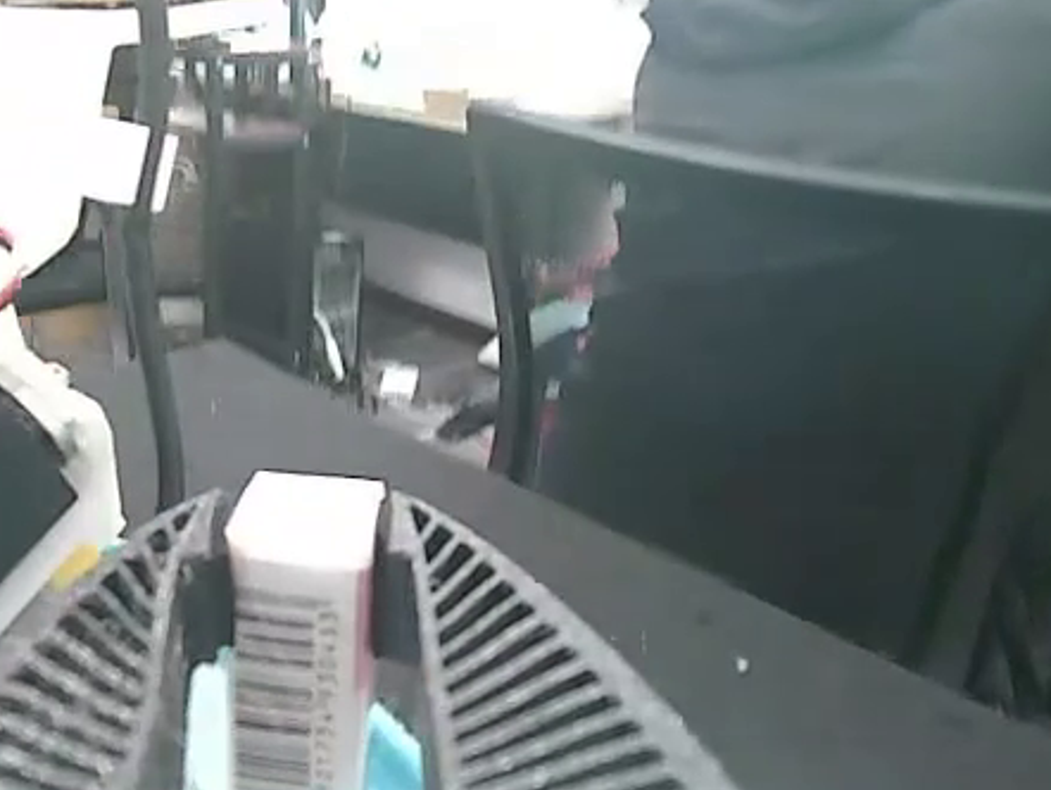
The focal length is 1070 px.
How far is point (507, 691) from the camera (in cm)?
9.4
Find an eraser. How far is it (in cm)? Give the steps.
Pixel: (305, 607)
Opposite edges: (232, 696), (370, 705)
Apparent span = sqrt((370 - 232)**2 + (705 - 696)**2) = 138 px
Physical span ~ 1.6 cm
Depth = focal length * physical span / apparent span = 1070 * 1.6 / 138 = 12.4 cm
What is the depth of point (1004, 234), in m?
0.577
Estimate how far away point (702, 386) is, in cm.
70.5
